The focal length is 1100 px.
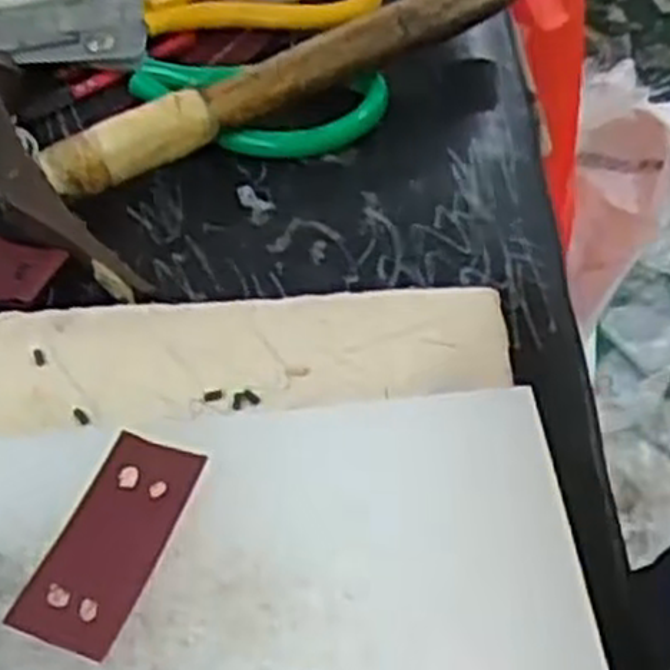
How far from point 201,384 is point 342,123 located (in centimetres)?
15.8

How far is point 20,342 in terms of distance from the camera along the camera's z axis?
34.3 cm

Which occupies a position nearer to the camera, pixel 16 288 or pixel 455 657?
pixel 455 657

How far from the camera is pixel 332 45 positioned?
0.438 meters

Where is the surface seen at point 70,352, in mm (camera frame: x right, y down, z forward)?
(-83, 6, 341)

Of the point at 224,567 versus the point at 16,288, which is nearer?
the point at 224,567

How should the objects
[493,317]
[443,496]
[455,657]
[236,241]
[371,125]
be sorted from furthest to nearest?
[371,125] > [236,241] > [493,317] > [443,496] > [455,657]

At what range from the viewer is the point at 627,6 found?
1.905 m

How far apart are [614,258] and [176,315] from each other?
2.445 feet

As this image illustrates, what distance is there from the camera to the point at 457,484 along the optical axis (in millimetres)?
285

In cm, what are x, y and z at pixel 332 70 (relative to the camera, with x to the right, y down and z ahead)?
(-0.1, -10.4, 43.8)

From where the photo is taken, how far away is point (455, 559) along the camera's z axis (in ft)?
0.892

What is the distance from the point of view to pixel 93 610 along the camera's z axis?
10.33 inches

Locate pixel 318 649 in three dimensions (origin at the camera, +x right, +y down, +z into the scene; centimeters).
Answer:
(-0.4, 7.4, 25.7)

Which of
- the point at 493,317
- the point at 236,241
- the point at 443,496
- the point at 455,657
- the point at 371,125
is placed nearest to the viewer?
the point at 455,657

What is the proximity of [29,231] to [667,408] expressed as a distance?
3.321 feet

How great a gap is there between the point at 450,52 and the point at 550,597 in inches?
10.91

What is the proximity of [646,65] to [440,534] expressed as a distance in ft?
5.547

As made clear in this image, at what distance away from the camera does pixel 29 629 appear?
10.14 inches

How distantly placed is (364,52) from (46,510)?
0.243 metres

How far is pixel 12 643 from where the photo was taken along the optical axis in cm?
25.8

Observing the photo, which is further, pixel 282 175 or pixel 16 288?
pixel 282 175

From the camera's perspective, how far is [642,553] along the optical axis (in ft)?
3.794
